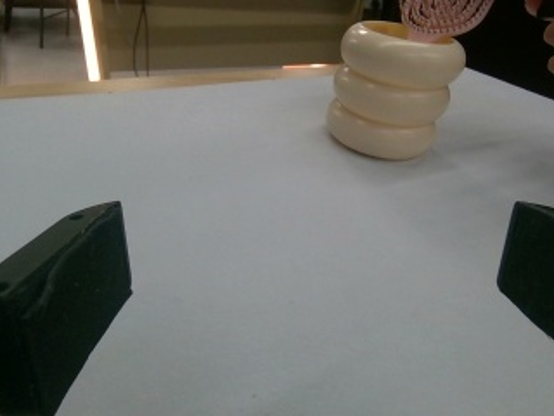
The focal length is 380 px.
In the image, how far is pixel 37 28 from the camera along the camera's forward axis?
3000 millimetres

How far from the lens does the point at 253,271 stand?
21.1cm

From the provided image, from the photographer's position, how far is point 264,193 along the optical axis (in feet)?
0.899

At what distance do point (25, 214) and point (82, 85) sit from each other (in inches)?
9.87

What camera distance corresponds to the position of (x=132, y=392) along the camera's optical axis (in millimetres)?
149

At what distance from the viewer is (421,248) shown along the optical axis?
24.5 centimetres

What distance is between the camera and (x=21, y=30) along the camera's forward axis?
293.8 centimetres

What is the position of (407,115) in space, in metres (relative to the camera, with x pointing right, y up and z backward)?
(0.107, 0.076, -0.309)

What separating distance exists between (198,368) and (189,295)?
40 millimetres

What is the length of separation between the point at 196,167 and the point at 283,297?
5.46 inches

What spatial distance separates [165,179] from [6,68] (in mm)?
2701

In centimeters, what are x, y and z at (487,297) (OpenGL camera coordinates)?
(12.2, -5.2, -21.7)

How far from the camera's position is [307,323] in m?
0.187

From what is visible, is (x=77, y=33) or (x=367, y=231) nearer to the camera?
(x=367, y=231)

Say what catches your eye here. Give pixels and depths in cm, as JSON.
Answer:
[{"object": "holder", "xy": [397, 85], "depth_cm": 29.9}]

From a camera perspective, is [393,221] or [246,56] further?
[246,56]

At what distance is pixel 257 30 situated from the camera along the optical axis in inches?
61.52

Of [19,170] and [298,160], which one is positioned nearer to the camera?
[19,170]
